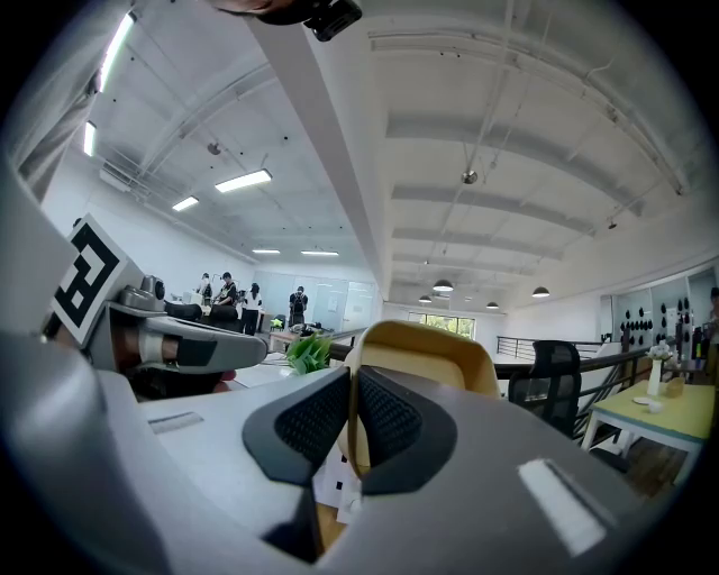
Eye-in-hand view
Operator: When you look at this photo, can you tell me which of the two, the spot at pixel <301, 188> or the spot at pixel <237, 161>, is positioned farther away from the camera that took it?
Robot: the spot at pixel <301, 188>
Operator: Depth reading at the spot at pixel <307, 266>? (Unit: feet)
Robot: 19.0 feet
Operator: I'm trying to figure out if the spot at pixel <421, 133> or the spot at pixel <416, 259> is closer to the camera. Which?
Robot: the spot at pixel <421, 133>
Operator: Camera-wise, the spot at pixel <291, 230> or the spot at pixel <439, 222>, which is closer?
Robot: the spot at pixel <439, 222>
